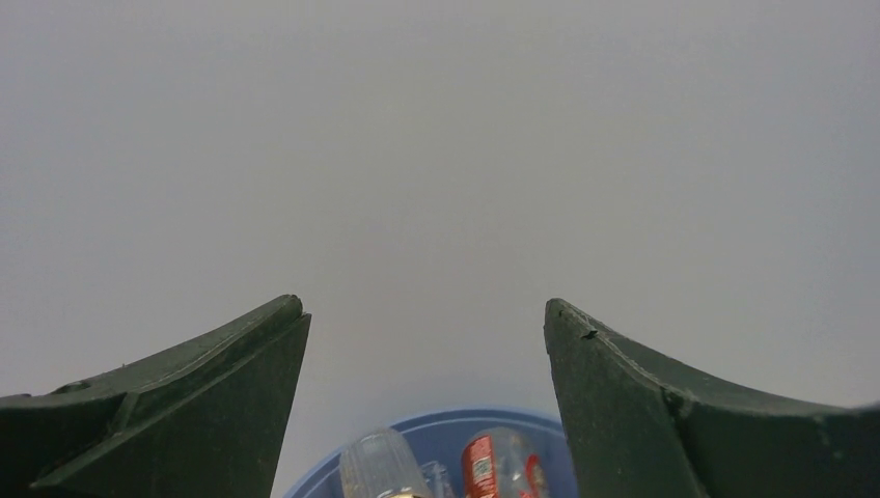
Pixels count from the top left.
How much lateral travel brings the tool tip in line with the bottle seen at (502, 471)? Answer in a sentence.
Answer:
For the fingers to line up with the bottle seen at (502, 471), the hand should shift 1.9 inches to the right.
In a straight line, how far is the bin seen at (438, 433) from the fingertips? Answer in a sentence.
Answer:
Distance from the claw tips to the bin seen at (438, 433) is estimated at 9.5 inches.
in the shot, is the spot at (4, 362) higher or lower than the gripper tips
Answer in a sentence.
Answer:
In the shot, the spot at (4, 362) appears lower than the gripper tips.
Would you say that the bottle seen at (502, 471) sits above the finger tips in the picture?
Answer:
No.
